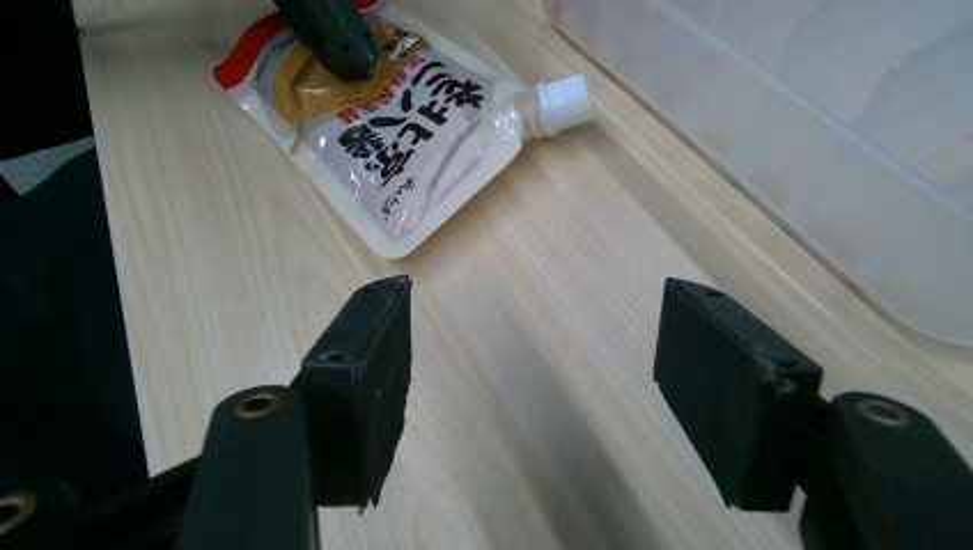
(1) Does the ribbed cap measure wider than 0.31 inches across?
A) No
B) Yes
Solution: B) Yes
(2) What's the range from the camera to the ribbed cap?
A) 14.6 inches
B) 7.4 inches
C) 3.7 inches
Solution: B) 7.4 inches
